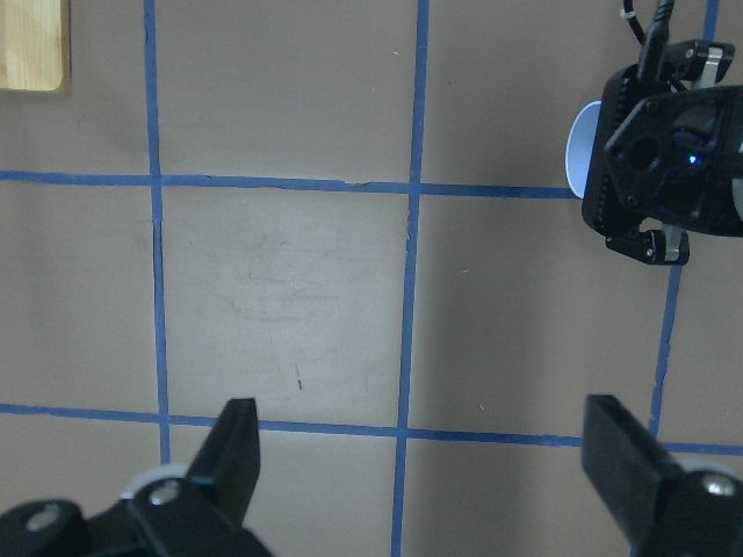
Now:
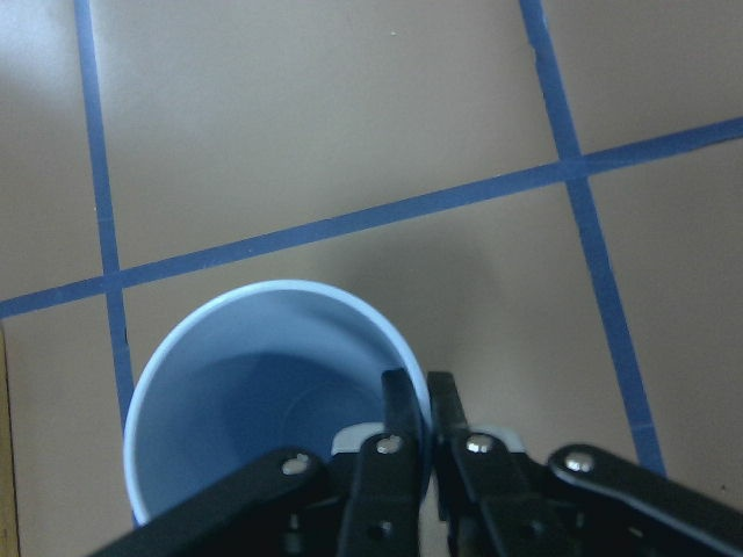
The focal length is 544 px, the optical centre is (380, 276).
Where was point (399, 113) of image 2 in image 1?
out of view
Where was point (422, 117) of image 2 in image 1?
out of view
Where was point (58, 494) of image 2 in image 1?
[99, 23]
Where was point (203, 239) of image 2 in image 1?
out of view
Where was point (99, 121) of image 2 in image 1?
out of view
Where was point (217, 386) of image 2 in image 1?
out of view
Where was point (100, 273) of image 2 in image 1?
out of view
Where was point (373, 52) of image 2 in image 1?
out of view
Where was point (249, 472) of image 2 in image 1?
on the gripper
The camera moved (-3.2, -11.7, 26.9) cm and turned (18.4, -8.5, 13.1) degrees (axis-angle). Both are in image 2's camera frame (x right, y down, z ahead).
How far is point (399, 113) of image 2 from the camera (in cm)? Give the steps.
Same point in image 1: out of view, so can't triangulate
Depth ~ 26.3 cm
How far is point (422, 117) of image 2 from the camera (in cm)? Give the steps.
Same point in image 1: out of view, so can't triangulate
Depth ~ 26.0 cm
